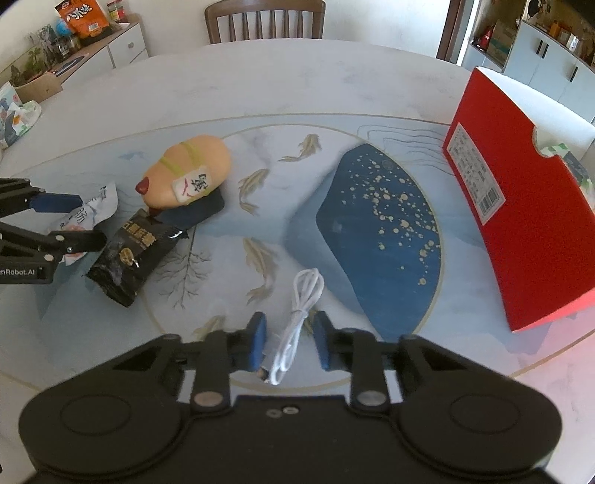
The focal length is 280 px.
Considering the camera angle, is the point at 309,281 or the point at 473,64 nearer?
the point at 309,281

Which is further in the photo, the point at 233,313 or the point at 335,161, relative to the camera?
the point at 335,161

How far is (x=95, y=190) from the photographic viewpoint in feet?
0.765

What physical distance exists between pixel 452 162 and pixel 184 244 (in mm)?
266

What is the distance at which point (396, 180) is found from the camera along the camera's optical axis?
0.232m

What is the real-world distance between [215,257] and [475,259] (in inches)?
8.14

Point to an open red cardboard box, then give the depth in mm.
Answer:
[520, 223], 153 mm

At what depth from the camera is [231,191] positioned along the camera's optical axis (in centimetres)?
22.4

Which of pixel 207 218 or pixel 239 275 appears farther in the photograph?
pixel 207 218

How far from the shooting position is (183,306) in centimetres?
17.6

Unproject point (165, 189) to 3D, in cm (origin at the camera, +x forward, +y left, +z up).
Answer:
(17.8, 9.0, 4.6)

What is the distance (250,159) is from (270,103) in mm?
104

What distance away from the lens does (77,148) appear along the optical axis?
0.276 m

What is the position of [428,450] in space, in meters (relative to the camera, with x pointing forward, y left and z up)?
(0.038, -0.026, -0.037)

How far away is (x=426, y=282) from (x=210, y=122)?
0.270 meters

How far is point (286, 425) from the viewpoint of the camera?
0.049 metres

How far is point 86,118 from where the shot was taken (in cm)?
31.5

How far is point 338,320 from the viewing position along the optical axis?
17.2 centimetres

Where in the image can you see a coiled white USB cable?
[302,298]
